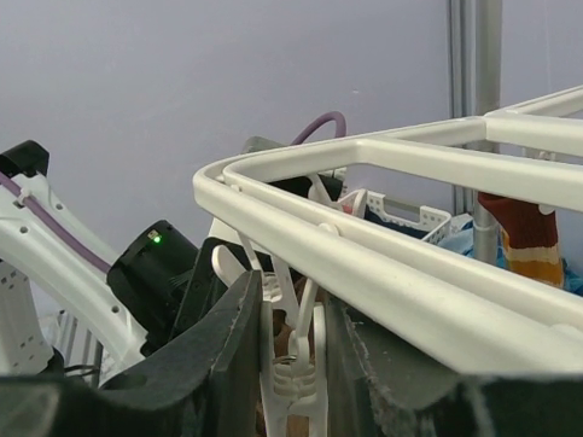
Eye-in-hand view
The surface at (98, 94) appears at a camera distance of 82.0 cm.
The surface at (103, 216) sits 91.0 cm from the camera.
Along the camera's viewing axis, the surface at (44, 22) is 75.9 cm out.
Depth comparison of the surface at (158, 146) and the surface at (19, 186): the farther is the surface at (158, 146).
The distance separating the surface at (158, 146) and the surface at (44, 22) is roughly 24.7 cm.
